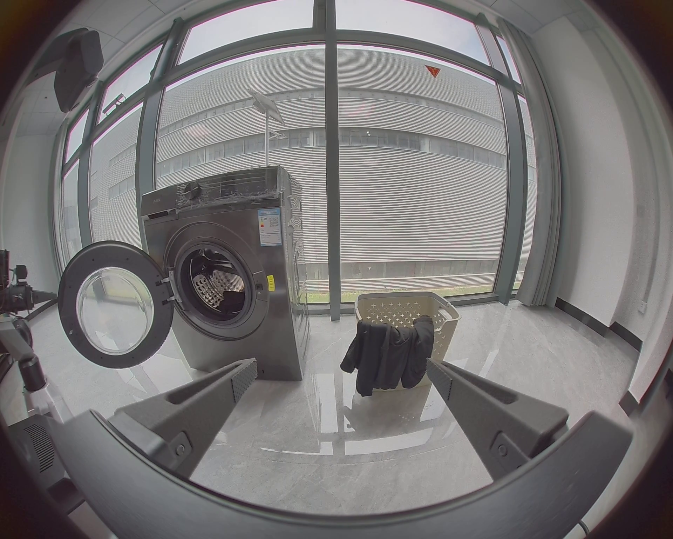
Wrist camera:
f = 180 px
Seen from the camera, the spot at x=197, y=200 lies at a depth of 47.3 cm.
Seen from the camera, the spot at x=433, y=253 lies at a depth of 123.6 cm.
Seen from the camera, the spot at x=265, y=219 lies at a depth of 51.3 cm.
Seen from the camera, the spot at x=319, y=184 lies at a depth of 107.2 cm.
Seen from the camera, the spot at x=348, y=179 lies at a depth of 106.0 cm.
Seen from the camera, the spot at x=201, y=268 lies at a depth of 64.4 cm.
